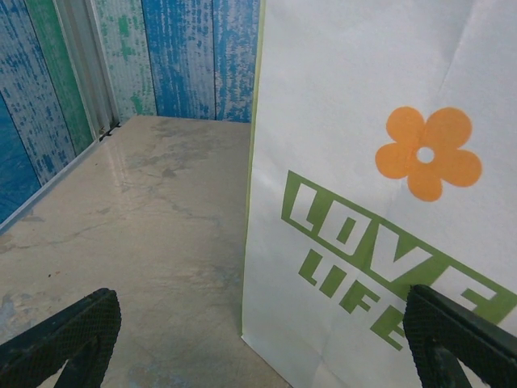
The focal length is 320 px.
The gripper is lined up with the paper bag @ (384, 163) once it moves 35 mm to the right and 40 mm up.
The gripper's remaining advance to be level with the paper bag is 15 mm.
